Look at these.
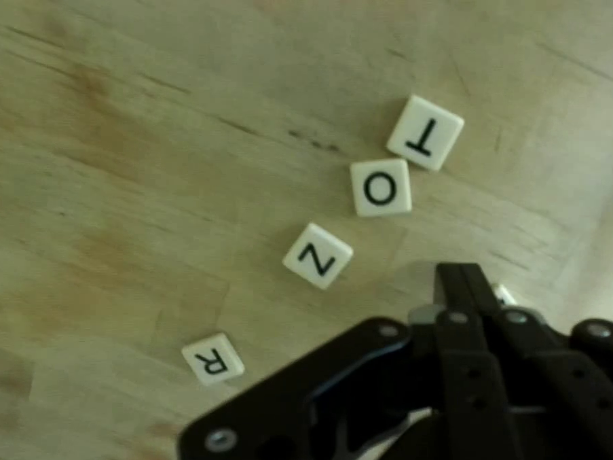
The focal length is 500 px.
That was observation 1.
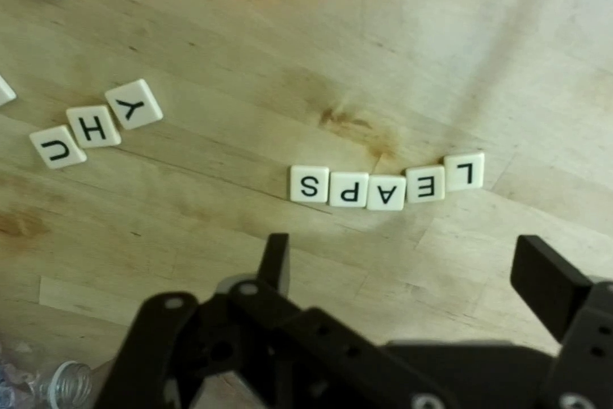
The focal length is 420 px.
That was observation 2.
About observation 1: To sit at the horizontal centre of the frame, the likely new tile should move left.
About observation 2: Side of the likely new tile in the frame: left.
